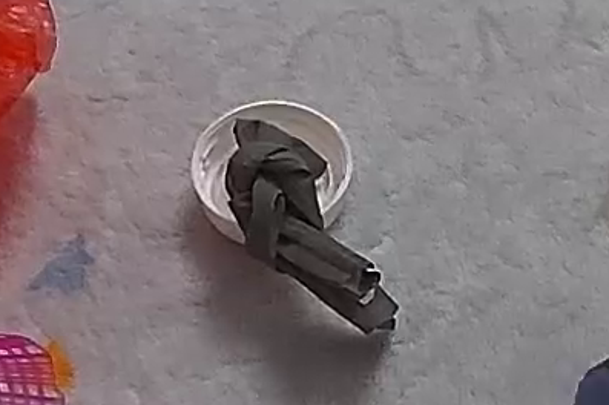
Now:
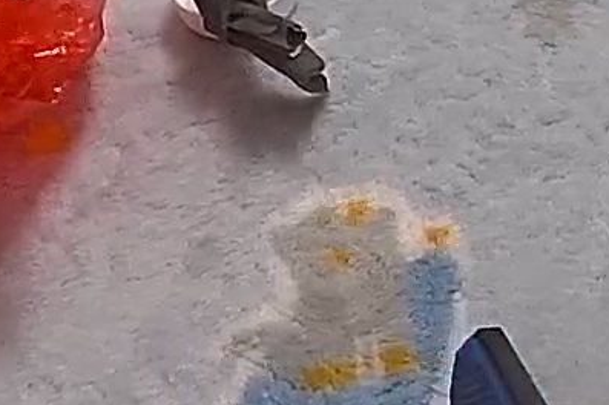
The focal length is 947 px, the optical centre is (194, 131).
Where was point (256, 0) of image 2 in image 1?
[312, 219]
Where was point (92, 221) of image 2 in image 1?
out of view
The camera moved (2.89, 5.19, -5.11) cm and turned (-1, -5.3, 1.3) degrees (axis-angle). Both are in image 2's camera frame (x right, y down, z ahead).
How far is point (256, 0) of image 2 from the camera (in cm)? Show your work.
Match in image 1: (312, 219)
Lens distortion: small
With the camera's turn undone = (312, 219) rotated by (1, 5.3, -1.3) degrees = (404, 200)
Disparity in y = 200 - 0 = 200 px
Pixels from centre = 200 - 131 = 69 px
Depth = (focal length · move down - pixels from centre · move ahead) / disparity = (947 · 5.19 - 69 · (-5.11)) / 200 = (4914.93 - (-352.59)) / 200 = 5267.52 / 200 = 26.3 cm
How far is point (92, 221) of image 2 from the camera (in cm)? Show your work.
Match in image 1: out of view, so can't triangulate
Estimated depth ≈ 25.3 cm
